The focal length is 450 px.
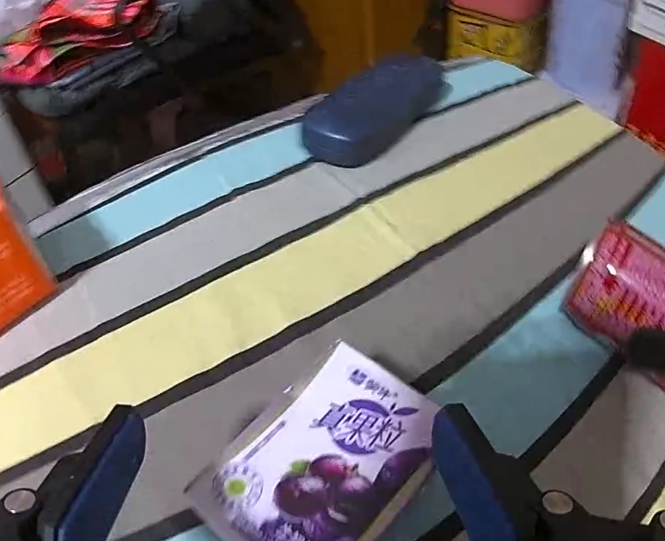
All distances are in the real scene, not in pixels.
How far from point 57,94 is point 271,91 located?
1.896 feet

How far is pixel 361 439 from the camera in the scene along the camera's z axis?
0.119m

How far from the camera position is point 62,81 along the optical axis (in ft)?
1.731

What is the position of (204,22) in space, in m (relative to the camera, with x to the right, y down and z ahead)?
(-0.202, -0.418, 0.643)

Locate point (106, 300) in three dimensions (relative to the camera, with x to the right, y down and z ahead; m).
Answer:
(-0.112, 0.014, 0.201)

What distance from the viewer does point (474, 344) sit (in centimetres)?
18.1

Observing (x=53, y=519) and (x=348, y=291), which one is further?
(x=348, y=291)

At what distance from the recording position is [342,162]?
26.4 centimetres

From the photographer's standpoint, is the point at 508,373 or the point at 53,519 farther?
the point at 508,373

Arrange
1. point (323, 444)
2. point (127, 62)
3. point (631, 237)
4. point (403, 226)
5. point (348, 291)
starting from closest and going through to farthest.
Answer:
point (323, 444) → point (631, 237) → point (348, 291) → point (403, 226) → point (127, 62)

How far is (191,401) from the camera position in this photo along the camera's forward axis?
0.165 meters

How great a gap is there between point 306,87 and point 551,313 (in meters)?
0.886

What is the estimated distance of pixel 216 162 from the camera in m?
0.274

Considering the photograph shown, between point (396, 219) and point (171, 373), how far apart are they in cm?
13.6

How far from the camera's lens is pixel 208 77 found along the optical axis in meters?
0.680

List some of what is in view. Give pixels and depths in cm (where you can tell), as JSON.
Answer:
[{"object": "dark blue glasses case", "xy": [374, 112]}, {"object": "purple grape-drink carton", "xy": [330, 481], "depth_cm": 11.0}]

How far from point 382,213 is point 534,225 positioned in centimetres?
8.6

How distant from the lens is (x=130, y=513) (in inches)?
5.23
